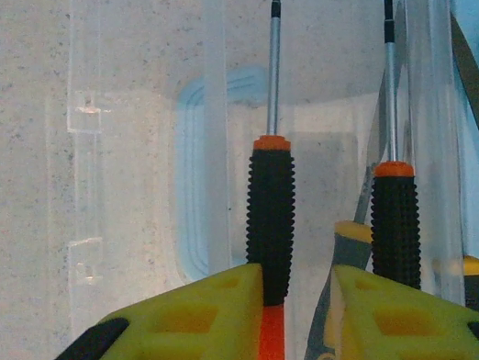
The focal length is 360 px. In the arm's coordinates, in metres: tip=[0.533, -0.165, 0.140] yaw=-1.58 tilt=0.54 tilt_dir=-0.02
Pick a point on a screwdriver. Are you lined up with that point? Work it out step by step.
Screwdriver: pixel (271, 187)
Where the gripper would land: (295, 284)
Error right in the image: about -0.006 m
Error up in the image: about 0.025 m
Image right, in the arm's axes = (cos(yaw), sin(yaw)) = (cos(-1.58), sin(-1.58)) = (-0.009, -1.000)
Image up, in the arm's axes = (-sin(yaw), cos(yaw)) = (1.000, -0.009)
Move = error right * image right + error up * image up = -0.006 * (-0.009, -1.000) + 0.025 * (1.000, -0.009) = (0.025, 0.006) m
Goal = tip + move = (0.533, -0.165) + (0.025, 0.006) = (0.558, -0.159) m
Distance to move = sqrt(0.025^2 + 0.006^2) = 0.026 m
Lined up (within 0.02 m)? 0.026 >= 0.02, so no
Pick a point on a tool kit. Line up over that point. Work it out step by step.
Tool kit: pixel (326, 135)
Where the gripper would land: (295, 284)
Error right in the image: about 0.019 m
Error up in the image: about 0.053 m
Image right, in the arm's axes = (cos(yaw), sin(yaw)) = (cos(-1.58), sin(-1.58)) = (-0.009, -1.000)
Image up, in the arm's axes = (-sin(yaw), cos(yaw)) = (1.000, -0.009)
Move = error right * image right + error up * image up = 0.019 * (-0.009, -1.000) + 0.053 * (1.000, -0.009) = (0.053, -0.019) m
Goal = tip + move = (0.533, -0.165) + (0.053, -0.019) = (0.586, -0.184) m
Distance to move = sqrt(0.053^2 + (-0.019)^2) = 0.056 m
Lined up to begin with (within 0.02 m)? 0.056 >= 0.02, so no
